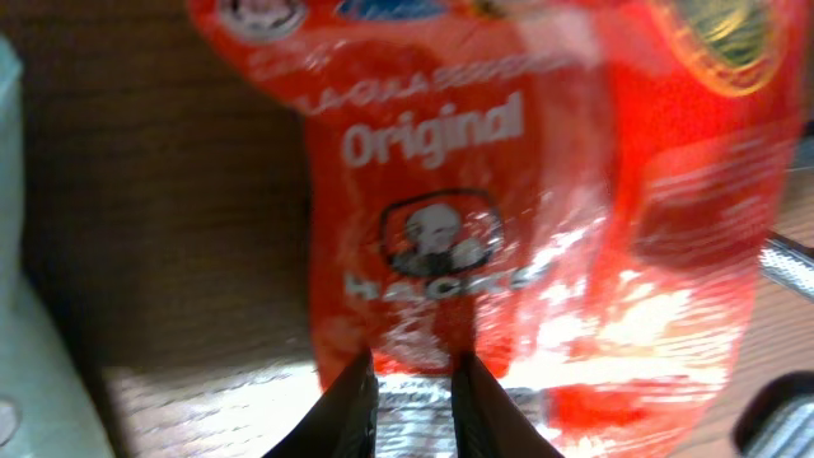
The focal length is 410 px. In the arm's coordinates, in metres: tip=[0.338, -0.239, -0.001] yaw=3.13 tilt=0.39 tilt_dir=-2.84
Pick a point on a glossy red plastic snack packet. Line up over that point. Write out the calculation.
Glossy red plastic snack packet: at (550, 139)
Spot straight below the gripper: (405, 375)
Error right in the image ≈ 0.023 m
Error up in the image ≈ 0.054 m
Image right, in the arm's axes = (cos(yaw), sin(yaw)) = (cos(3.13), sin(3.13)) = (-1.000, 0.012)
Image up, in the arm's axes = (-sin(yaw), cos(yaw)) = (-0.012, -1.000)
Move = error right × image right + error up × image up = 0.023 × (-1.000, 0.012) + 0.054 × (-0.012, -1.000) = (-0.024, -0.054) m
Target = tip + move = (0.338, -0.239) + (-0.024, -0.054) = (0.314, -0.293) m
Length of the move = √((-0.024)² + (-0.054)²) = 0.059 m
Already lined up (within 0.02 m)? 0.059 ≥ 0.02, so no
